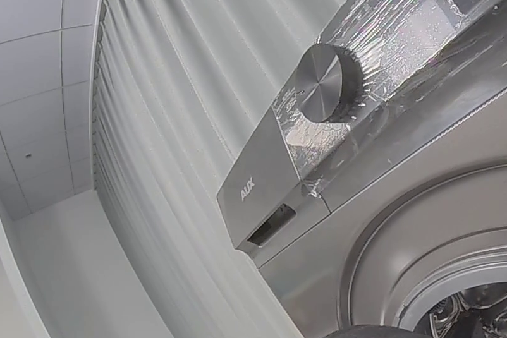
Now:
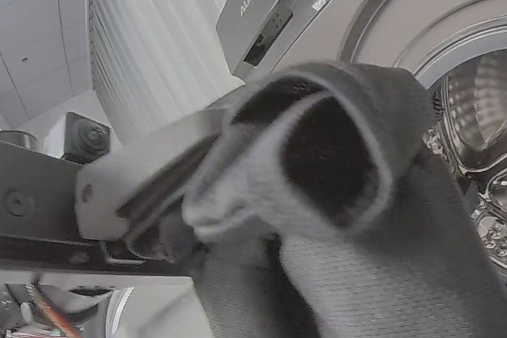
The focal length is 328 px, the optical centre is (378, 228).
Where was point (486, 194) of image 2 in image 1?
[492, 329]
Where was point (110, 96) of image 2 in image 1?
[111, 198]
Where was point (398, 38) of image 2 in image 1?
[403, 252]
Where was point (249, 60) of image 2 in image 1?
[252, 240]
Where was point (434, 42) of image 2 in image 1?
[440, 261]
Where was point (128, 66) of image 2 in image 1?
[129, 174]
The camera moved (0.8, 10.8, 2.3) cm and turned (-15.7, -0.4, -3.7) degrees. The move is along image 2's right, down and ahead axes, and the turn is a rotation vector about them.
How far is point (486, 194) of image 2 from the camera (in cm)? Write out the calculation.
Same point in image 1: (492, 329)
Lens distortion: too large to triangulate
Depth by eye ≈ 63.3 cm
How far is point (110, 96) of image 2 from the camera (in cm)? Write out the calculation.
Same point in image 1: (111, 198)
Lens distortion: too large to triangulate
Depth by eye ≈ 278.4 cm
